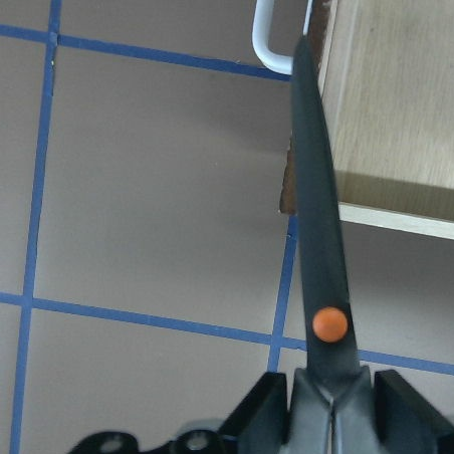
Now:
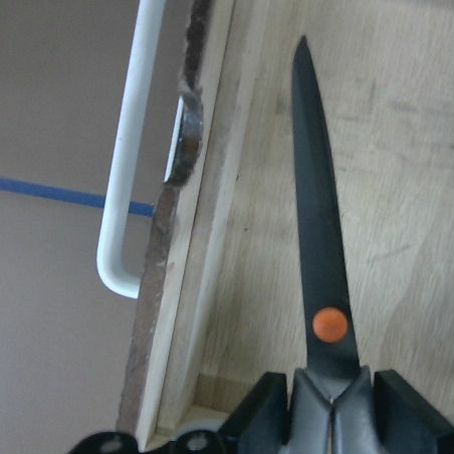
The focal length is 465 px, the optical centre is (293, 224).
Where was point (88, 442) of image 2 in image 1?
on the gripper
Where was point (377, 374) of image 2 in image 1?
on the gripper
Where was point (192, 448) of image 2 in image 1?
on the gripper
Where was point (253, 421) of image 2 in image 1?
on the gripper
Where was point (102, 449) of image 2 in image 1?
on the gripper
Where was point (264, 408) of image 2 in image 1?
on the gripper
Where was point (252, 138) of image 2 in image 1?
out of view
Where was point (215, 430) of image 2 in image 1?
on the gripper
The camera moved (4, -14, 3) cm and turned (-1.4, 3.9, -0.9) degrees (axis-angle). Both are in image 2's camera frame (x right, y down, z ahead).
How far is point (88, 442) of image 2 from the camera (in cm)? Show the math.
Same point in image 1: it moves with the camera, so can't triangulate
Estimated depth ≈ 10.2 cm
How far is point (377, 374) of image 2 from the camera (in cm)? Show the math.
Same point in image 1: it moves with the camera, so can't triangulate
Estimated depth ≈ 14.9 cm
